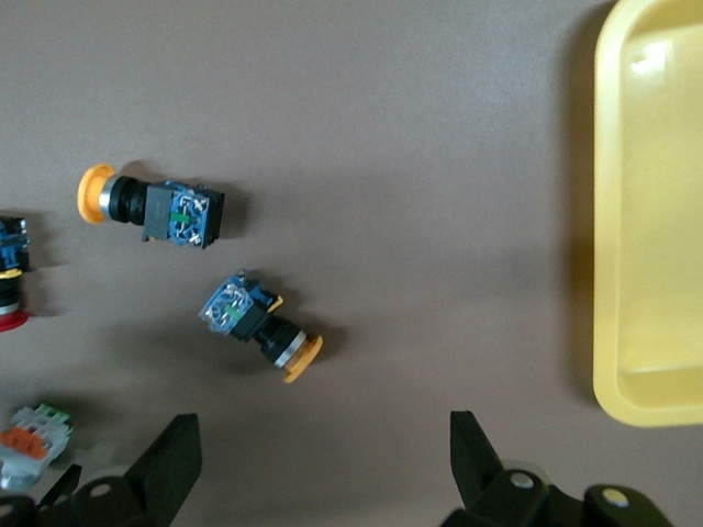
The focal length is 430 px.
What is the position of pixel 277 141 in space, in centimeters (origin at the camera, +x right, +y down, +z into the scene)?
(-4.9, -7.9, 26.9)

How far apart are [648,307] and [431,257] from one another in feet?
0.491

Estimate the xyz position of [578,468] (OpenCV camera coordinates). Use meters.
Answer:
(0.170, 0.154, 0.319)

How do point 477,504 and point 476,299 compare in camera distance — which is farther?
point 476,299

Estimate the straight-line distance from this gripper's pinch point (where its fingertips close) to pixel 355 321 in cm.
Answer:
13.8

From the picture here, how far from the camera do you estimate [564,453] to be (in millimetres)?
316

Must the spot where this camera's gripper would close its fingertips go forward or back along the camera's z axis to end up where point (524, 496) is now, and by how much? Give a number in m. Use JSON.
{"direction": "back", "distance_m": 0.066}

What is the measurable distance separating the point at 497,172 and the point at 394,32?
104mm

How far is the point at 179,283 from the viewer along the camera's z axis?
0.301 metres

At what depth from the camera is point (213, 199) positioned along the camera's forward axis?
0.858 feet

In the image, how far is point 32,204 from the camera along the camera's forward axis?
0.291 metres

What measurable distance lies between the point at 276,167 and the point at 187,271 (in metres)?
0.098

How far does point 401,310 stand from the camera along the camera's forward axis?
29.5 centimetres

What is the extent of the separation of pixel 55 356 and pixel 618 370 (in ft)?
1.325

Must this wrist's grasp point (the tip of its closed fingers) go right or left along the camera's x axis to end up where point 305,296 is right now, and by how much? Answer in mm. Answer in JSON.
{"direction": "left", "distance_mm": 23}

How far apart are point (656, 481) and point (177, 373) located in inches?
14.58

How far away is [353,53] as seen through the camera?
0.827 feet

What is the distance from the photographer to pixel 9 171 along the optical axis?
11.24 inches

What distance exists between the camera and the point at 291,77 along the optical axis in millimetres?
258

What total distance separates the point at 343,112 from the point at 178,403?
249 millimetres

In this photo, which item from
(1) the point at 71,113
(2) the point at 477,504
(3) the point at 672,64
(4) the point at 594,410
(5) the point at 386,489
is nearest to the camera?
(2) the point at 477,504

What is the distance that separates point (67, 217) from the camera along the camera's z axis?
0.959 ft

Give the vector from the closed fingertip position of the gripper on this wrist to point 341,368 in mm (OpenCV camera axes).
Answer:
(1, 15, 146)

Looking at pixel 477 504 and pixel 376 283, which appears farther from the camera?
pixel 376 283

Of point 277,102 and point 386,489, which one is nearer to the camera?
point 277,102

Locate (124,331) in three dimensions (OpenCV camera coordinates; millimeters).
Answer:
(-170, 49, 314)

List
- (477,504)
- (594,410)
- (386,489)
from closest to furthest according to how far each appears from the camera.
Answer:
(477,504)
(594,410)
(386,489)
